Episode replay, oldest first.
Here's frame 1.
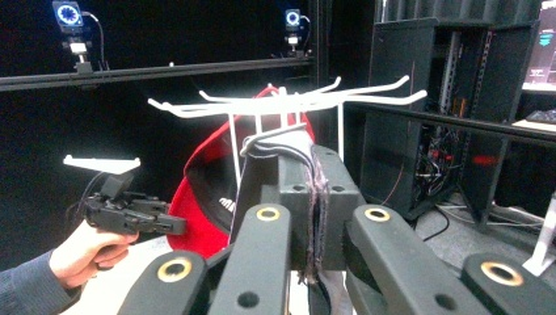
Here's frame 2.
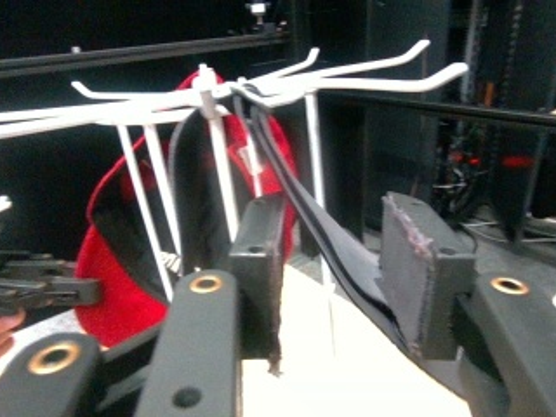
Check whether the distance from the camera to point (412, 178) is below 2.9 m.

Yes

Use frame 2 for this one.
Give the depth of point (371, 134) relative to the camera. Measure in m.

1.68 m

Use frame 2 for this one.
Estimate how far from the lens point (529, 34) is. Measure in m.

1.47 m

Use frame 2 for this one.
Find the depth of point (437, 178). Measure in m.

1.62 m

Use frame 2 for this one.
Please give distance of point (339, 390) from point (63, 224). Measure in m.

1.03 m

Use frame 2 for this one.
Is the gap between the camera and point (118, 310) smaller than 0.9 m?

Yes

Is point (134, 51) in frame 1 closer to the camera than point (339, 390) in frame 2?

No

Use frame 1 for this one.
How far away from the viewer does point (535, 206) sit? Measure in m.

1.69 m

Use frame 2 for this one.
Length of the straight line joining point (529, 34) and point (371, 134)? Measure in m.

0.74 m

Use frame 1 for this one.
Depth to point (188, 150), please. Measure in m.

1.32 m

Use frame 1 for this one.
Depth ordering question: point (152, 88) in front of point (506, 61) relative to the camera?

Yes

